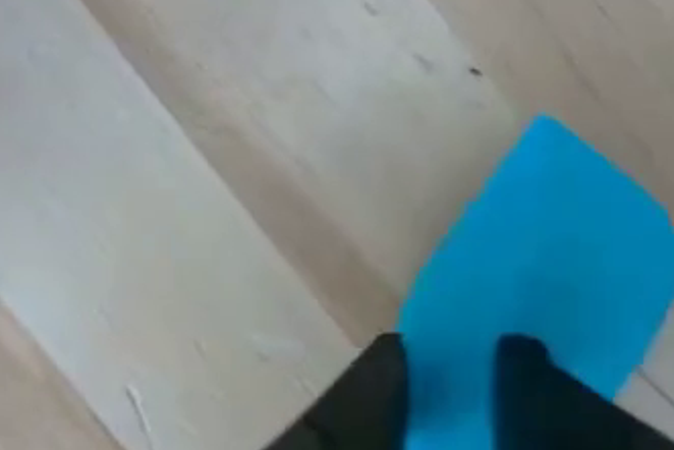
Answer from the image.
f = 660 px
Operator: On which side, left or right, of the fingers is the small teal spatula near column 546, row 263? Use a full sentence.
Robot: With respect to the fingers, the small teal spatula near column 546, row 263 is located on the right.
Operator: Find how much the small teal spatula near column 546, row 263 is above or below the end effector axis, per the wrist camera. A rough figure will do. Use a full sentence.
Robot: The up/down move of the end effector in its own frame that lines it up with the small teal spatula near column 546, row 263 is 2 cm up.
